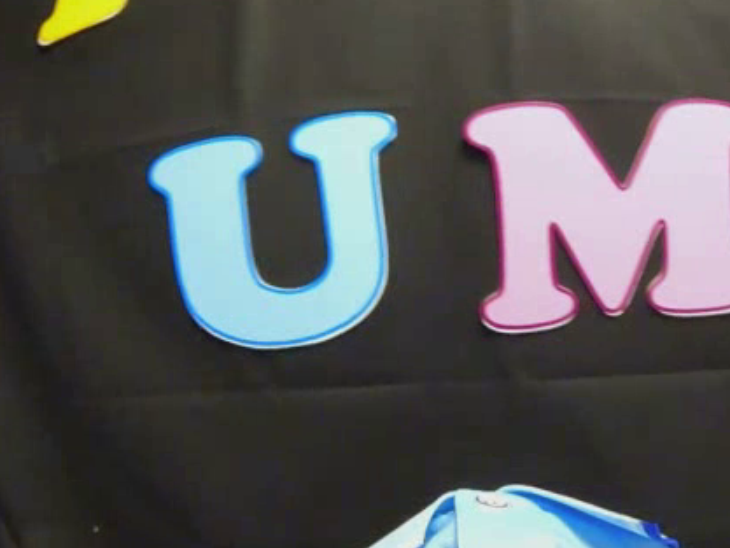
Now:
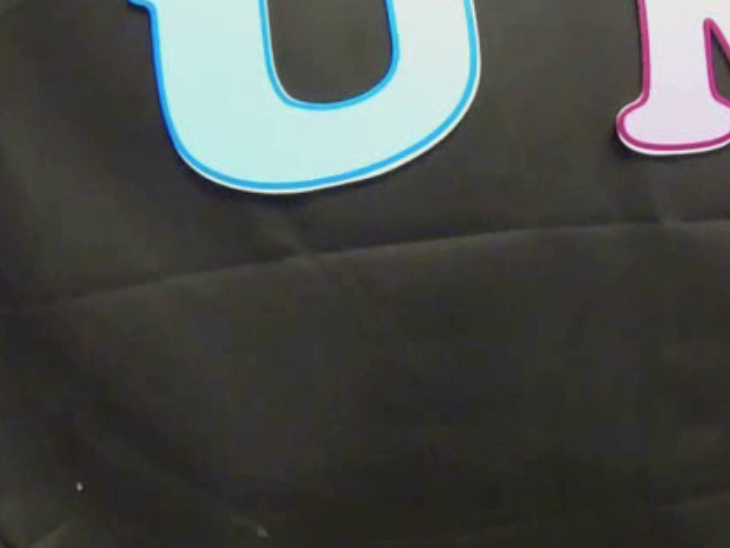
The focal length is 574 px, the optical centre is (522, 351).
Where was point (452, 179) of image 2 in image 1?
[370, 346]
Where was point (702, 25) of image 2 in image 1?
[548, 228]
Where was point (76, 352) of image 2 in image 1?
[109, 435]
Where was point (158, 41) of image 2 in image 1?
[174, 224]
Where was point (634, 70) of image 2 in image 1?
[494, 270]
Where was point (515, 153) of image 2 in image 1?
[411, 329]
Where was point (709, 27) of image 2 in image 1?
[553, 229]
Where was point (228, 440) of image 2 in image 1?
[214, 509]
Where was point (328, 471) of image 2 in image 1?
[283, 538]
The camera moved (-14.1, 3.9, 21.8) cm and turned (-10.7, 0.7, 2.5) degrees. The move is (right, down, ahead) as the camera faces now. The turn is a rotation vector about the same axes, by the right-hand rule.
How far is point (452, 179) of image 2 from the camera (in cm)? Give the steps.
Same point in image 1: (370, 346)
Lens distortion: too large to triangulate
Estimated depth ≈ 46.1 cm
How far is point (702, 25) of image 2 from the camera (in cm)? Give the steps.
Same point in image 1: (548, 228)
Lens distortion: too large to triangulate
Estimated depth ≈ 41.3 cm
